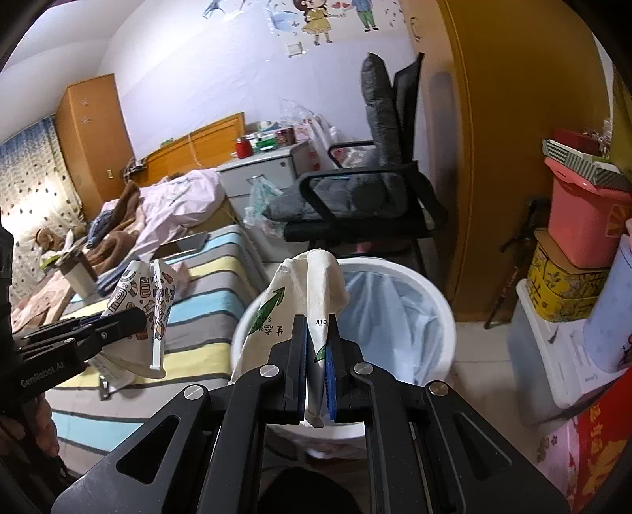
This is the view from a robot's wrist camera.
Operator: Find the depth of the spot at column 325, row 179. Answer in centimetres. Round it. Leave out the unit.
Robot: 85
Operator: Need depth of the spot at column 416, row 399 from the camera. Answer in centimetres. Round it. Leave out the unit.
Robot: 6
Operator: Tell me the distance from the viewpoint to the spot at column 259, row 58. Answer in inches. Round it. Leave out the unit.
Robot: 42
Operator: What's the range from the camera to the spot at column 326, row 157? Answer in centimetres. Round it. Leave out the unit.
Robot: 114
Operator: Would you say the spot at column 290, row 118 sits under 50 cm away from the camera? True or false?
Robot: False
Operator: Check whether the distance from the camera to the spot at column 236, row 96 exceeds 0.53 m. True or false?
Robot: True
